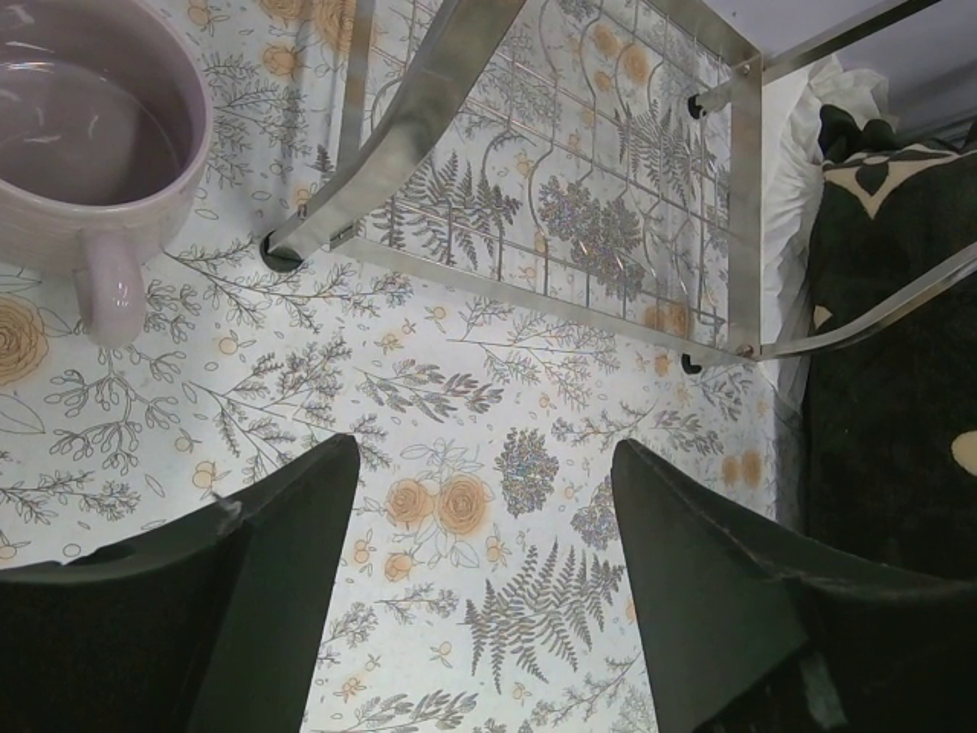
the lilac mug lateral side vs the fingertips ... left
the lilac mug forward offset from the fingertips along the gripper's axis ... 7.6 inches
